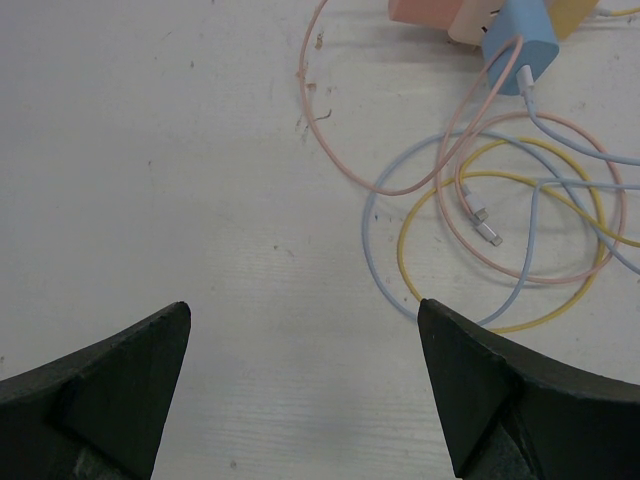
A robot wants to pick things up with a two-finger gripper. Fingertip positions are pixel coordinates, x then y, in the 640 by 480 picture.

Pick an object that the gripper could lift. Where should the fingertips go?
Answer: [[445, 216], [493, 192]]

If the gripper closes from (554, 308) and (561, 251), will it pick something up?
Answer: Yes

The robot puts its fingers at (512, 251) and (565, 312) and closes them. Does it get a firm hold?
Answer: Yes

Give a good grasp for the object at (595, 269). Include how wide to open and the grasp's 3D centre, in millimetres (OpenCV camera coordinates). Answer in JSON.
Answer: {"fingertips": [[558, 261], [569, 298]], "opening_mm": 26, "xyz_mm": [164, 25, 267]}

